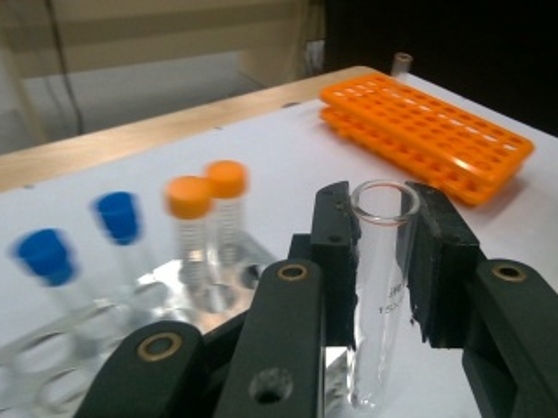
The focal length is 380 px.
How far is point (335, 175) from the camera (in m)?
0.422
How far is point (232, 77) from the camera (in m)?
2.236
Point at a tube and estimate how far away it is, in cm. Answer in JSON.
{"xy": [386, 202], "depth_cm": 10.4}
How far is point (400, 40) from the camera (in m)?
1.361
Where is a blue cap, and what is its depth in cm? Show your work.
Pixel: (115, 204)
Endpoints: (113, 194), (122, 244)
Apparent size = sqrt((122 - 113)^2 + (244 - 194)^2) = 51 px
True size ≈ 2.1 cm
Depth = focal length * true size / apparent size = 380 * 2.1 / 51 = 15.6 cm
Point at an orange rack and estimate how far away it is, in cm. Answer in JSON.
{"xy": [454, 150], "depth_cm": 40.0}
